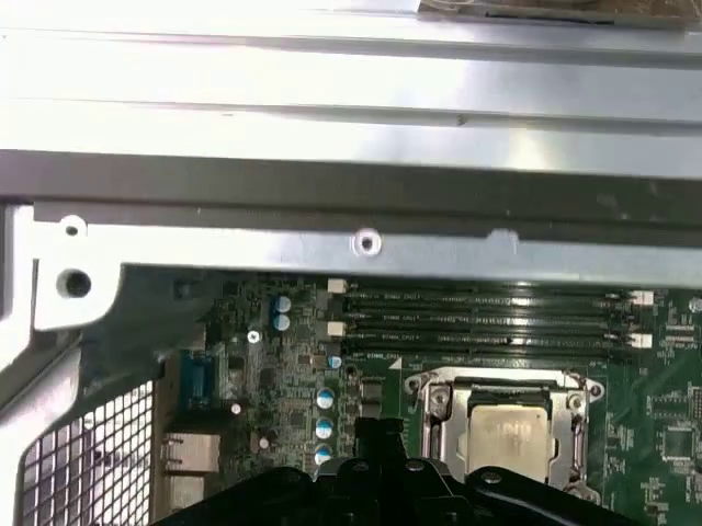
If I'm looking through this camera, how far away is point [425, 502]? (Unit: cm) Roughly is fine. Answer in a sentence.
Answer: Along the camera's viewing axis, point [425, 502] is 10 cm out.
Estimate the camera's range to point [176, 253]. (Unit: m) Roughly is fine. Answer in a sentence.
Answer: Looking through the camera, point [176, 253] is about 0.07 m away.
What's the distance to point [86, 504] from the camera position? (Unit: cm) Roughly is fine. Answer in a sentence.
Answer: The distance between the lens and point [86, 504] is 14 cm.
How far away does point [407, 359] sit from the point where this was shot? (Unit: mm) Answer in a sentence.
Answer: In this image, the depth of point [407, 359] is roughly 221 mm.
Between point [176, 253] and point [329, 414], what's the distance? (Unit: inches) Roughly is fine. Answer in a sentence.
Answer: Point [176, 253] and point [329, 414] sit about 7 in from each other.
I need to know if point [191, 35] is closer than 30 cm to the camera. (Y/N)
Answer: Y
